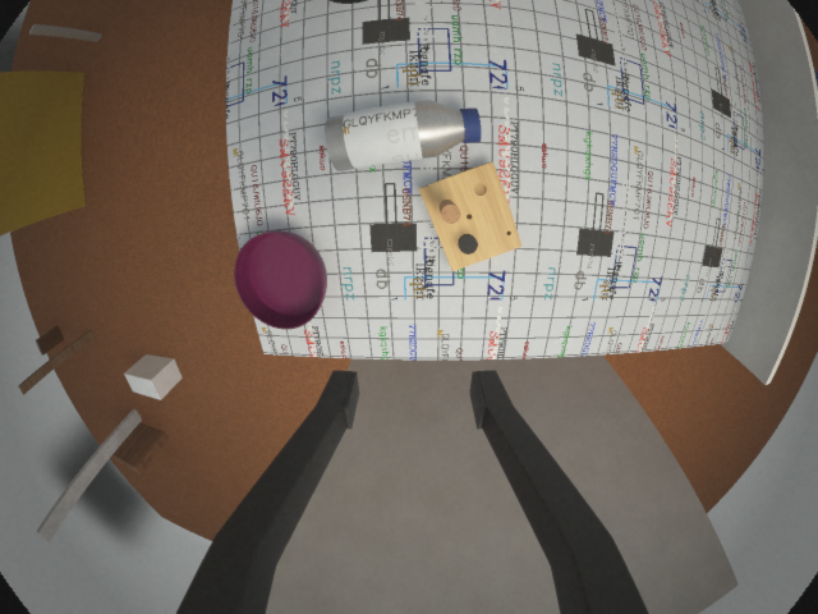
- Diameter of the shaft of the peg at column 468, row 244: 1.7 centimetres
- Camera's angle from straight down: 25°
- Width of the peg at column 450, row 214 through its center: 1.4 centimetres
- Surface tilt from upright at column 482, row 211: 90°
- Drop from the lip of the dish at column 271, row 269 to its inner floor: 2.3 centimetres
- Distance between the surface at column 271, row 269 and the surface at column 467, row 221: 20.7 centimetres
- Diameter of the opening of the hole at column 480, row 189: 1.1 centimetres
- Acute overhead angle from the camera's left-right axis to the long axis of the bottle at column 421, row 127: 7°
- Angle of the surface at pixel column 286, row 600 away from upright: 0°
